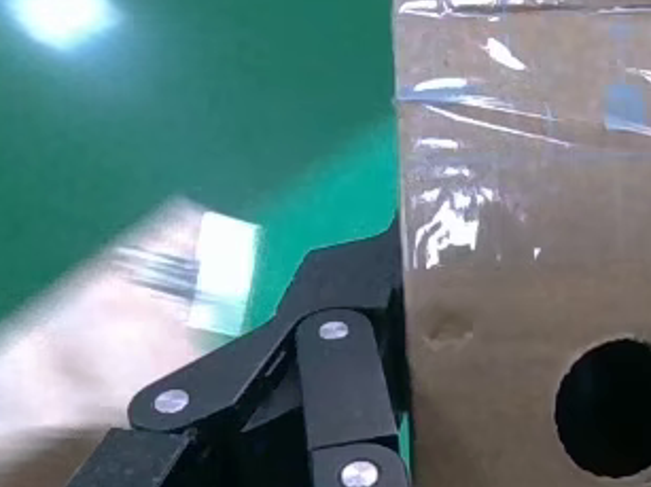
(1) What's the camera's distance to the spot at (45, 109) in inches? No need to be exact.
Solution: Roughly 23 inches from the viewpoint.
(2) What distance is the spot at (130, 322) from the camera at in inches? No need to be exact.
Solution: Its depth is about 21 inches.
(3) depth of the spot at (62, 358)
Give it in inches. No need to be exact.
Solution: About 21 inches.
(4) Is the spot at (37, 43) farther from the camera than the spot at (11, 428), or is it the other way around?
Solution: Probably the spot at (37, 43).
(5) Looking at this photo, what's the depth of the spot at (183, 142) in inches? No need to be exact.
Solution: About 22 inches.
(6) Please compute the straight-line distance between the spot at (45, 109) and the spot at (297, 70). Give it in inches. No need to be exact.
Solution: About 6 inches.
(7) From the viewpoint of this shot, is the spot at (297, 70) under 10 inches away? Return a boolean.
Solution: False
